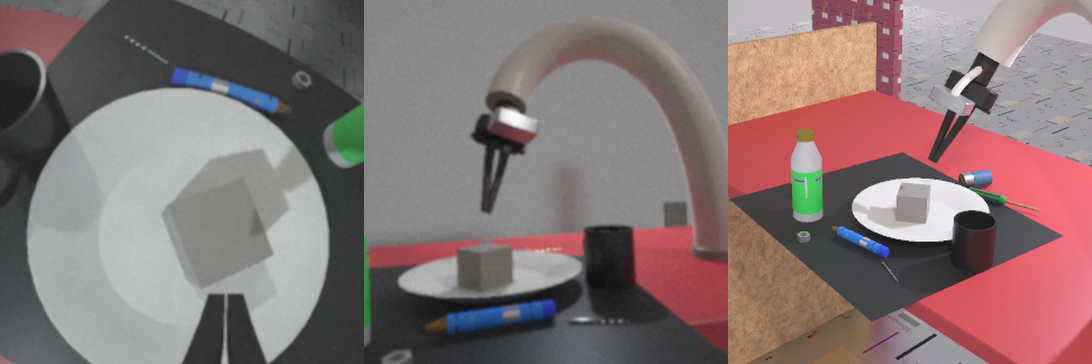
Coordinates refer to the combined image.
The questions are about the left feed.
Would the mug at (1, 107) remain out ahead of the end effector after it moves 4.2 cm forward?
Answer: Yes.
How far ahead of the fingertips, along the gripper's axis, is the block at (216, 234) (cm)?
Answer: It's 5.7 cm.
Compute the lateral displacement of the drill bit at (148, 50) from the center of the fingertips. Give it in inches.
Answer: Probably 3.1 in left.
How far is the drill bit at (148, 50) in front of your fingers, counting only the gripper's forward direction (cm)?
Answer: Close to 14.9 cm.
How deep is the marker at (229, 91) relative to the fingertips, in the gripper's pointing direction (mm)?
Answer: The marker at (229, 91): 146 mm.
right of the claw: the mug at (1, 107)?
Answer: No.
